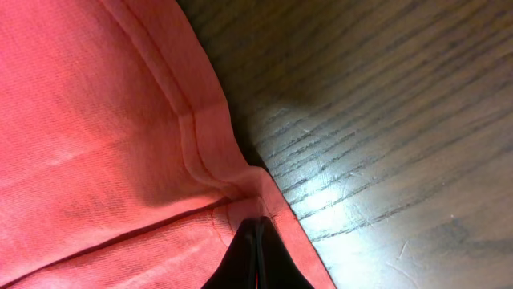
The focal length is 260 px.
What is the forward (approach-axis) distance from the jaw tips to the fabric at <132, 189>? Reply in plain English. Depth-wise, along the approach, the fabric at <132, 189> lies in front of the fingers by 0.009 m.
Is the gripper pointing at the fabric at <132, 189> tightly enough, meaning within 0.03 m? no
